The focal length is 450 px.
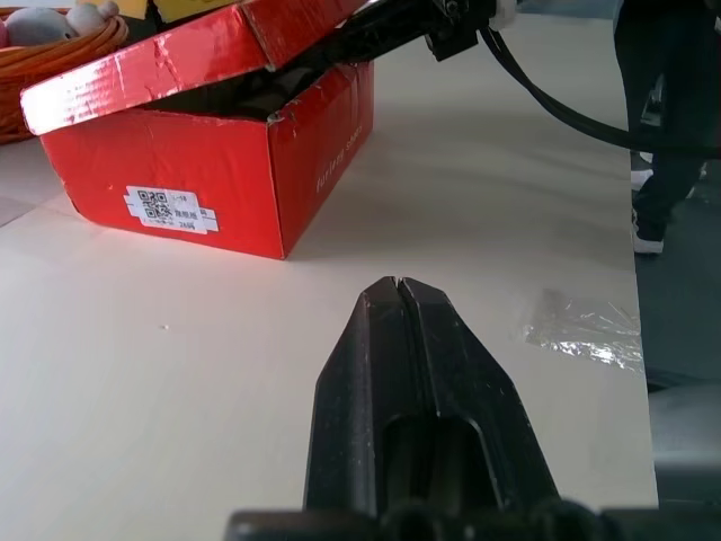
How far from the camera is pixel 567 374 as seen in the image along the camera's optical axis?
18.8cm

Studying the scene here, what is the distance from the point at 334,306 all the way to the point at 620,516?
0.573 ft

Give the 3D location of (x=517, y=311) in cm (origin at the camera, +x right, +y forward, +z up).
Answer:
(7.6, 21.5, -1.8)

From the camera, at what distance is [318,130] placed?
0.786ft

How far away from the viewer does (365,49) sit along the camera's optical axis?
0.26 metres

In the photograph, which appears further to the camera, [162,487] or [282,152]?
[282,152]

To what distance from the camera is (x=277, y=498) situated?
148 mm

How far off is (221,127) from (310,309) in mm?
94

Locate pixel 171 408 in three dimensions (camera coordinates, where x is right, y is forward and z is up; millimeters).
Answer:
(-75, 172, -53)

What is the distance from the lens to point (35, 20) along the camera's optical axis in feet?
1.17

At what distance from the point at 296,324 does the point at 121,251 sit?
0.12 metres

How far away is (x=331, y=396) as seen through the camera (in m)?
0.07

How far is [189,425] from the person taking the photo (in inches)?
6.57

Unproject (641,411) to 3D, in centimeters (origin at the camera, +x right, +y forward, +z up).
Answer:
(11.0, 17.2, -5.4)

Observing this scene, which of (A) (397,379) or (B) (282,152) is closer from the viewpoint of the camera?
(A) (397,379)

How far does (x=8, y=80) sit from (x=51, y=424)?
28.0 centimetres

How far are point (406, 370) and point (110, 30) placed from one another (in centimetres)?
43.6

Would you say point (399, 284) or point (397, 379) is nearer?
point (397, 379)

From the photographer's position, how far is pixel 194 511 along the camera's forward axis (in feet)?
0.47

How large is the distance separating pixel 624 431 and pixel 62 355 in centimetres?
23.3

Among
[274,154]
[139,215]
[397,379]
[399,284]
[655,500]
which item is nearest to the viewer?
[397,379]

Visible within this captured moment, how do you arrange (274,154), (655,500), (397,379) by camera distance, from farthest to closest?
(274,154) > (655,500) > (397,379)

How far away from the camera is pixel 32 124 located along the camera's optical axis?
8.43 inches
